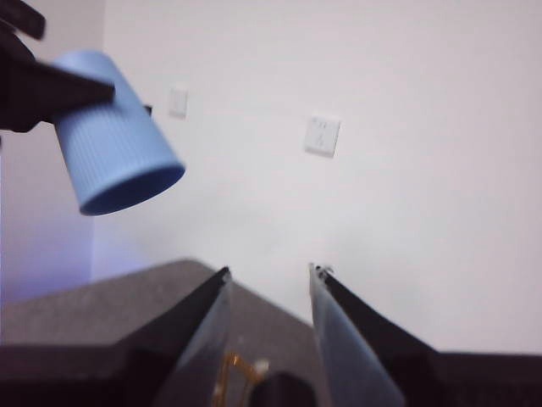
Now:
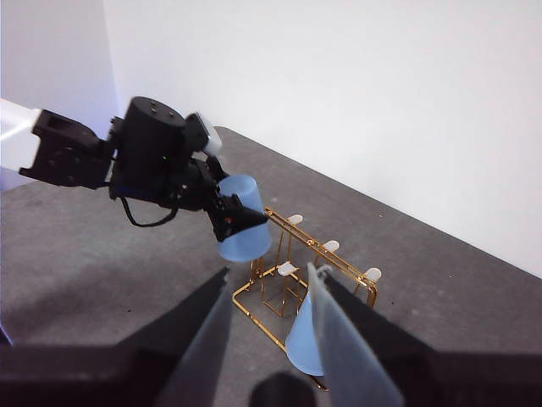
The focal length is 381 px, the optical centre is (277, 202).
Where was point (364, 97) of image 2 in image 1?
[330, 245]
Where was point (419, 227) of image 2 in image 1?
hidden
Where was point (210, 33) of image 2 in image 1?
[194, 179]
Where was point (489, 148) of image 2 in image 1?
[445, 302]
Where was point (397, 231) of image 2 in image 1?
hidden
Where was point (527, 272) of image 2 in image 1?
out of view
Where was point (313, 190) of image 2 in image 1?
[281, 332]
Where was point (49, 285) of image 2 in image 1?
out of view
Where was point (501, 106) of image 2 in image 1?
[451, 265]
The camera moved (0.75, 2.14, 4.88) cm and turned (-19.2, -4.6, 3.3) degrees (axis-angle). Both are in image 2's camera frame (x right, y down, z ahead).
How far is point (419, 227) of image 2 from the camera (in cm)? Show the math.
Same point in image 1: hidden, so can't triangulate
Estimated depth ≈ 88.5 cm
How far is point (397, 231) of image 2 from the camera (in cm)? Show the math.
Same point in image 1: hidden, so can't triangulate
Estimated depth ≈ 86.4 cm
